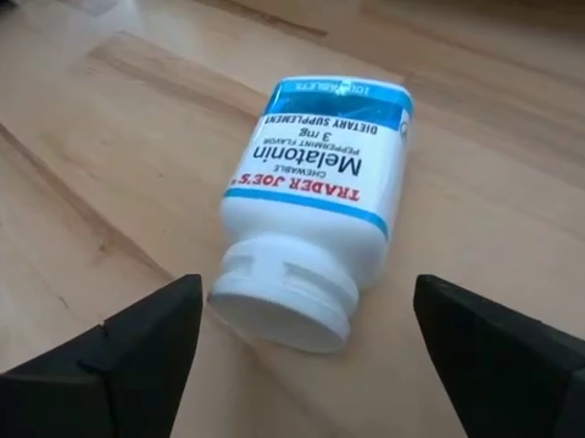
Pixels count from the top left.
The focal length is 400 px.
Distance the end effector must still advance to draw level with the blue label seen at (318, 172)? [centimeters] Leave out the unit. 1.4
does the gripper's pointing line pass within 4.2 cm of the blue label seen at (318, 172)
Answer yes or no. Yes.
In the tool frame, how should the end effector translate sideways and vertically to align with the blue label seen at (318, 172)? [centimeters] 0.1 right, then 2.9 up
